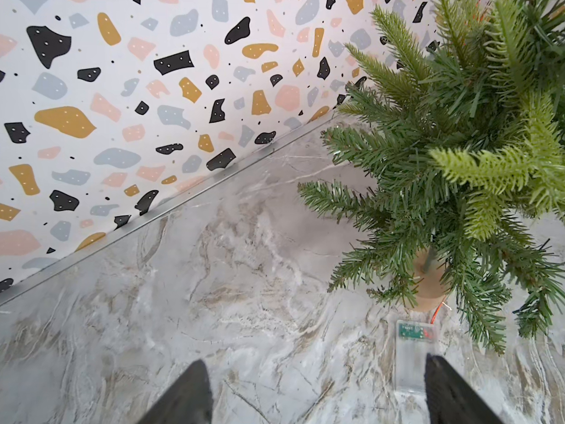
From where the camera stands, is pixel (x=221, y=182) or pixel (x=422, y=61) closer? Pixel (x=422, y=61).
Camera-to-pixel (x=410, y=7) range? About 61.9 cm.
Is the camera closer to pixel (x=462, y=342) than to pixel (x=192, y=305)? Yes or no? Yes.
